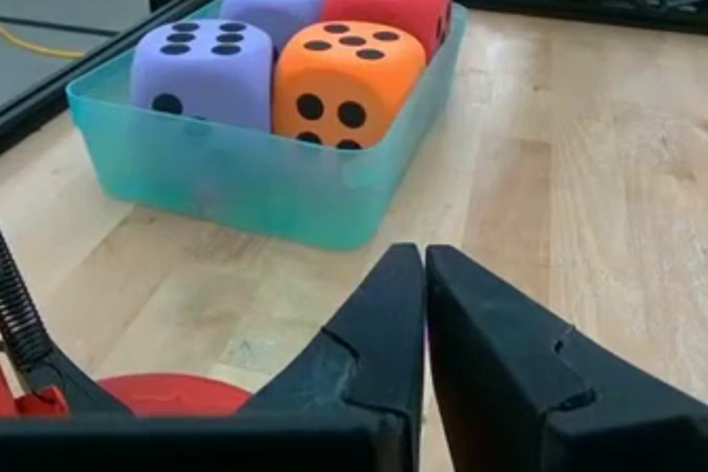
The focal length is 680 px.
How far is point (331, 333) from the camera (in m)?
0.074
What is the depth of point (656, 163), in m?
0.454
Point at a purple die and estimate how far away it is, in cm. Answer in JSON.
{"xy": [274, 1], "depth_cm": 46.9}
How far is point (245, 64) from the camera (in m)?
0.377
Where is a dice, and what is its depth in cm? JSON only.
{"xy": [348, 64], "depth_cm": 37.3}
